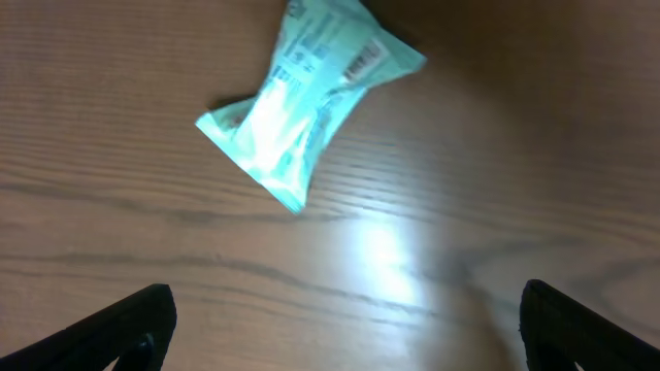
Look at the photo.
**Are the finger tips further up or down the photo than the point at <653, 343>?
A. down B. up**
B

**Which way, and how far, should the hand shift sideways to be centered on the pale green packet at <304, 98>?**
1.5 centimeters to the left

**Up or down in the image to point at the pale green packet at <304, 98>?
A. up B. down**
A

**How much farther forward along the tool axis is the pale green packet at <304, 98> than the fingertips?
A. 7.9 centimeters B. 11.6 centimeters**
B

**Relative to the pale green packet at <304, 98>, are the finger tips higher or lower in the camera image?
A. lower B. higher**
A

